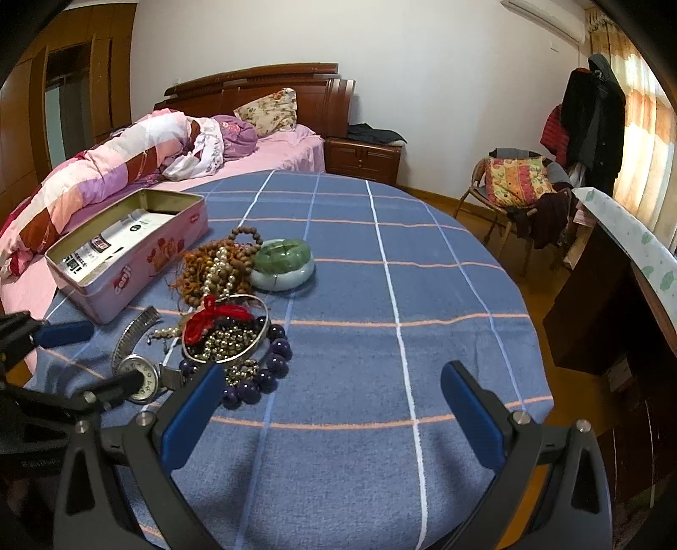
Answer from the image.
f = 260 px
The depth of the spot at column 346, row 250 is 293 millimeters.
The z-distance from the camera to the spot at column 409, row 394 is 159 millimeters.
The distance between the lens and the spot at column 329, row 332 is 204 millimeters.
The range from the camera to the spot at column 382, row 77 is 1474 millimeters.
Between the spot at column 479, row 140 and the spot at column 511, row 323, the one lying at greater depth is the spot at column 479, row 140.
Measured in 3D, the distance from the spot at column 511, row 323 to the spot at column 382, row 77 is 2109 millimeters.
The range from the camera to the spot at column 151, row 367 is 150 millimeters.
